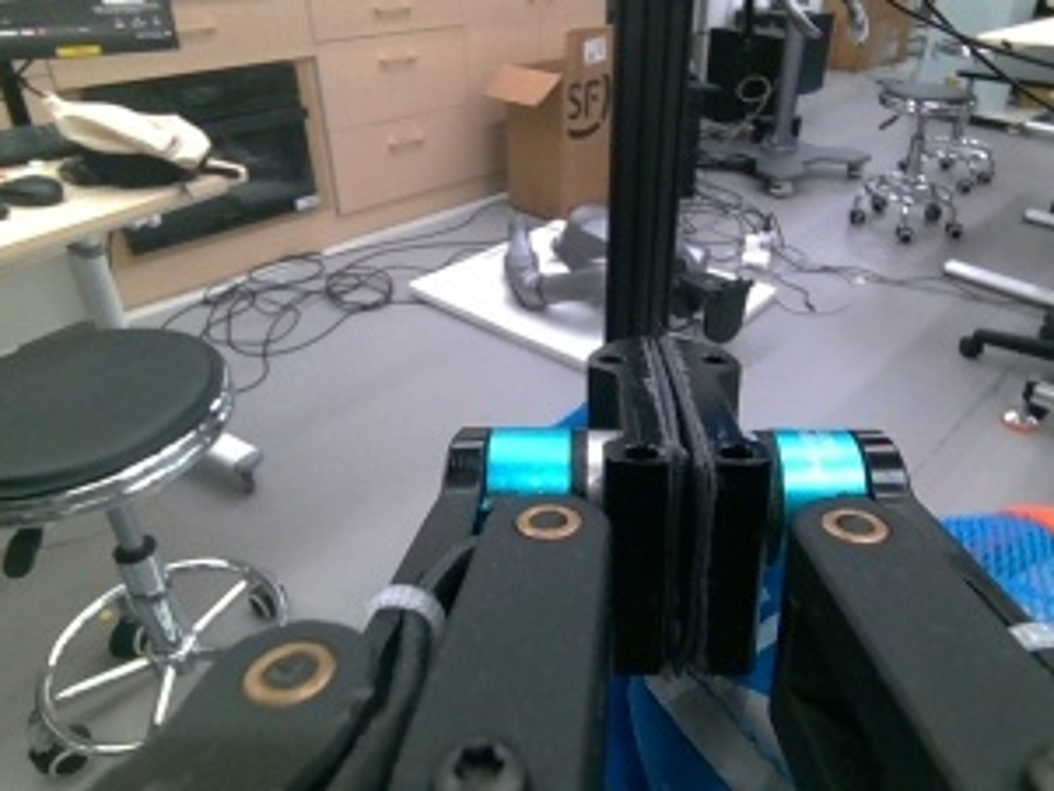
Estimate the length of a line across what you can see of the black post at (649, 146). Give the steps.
Physical size ≈ 10.2 cm
Opposite edges: (610, 145), (683, 147)
Size in pixels = √((683 − 610)² + (147 − 145)²) = 73 px
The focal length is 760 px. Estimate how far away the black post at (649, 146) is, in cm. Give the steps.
Depth = focal length × physical size ÷ size in pixels = 760 × 10.2 ÷ 73 = 106.2 cm
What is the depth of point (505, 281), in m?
2.277
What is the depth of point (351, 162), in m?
2.517
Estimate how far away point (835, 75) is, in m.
4.678
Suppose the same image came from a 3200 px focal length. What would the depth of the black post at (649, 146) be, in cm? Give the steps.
Depth = focal length × physical size ÷ size in pixels = 3200 × 10.2 ÷ 73 = 447.1 cm
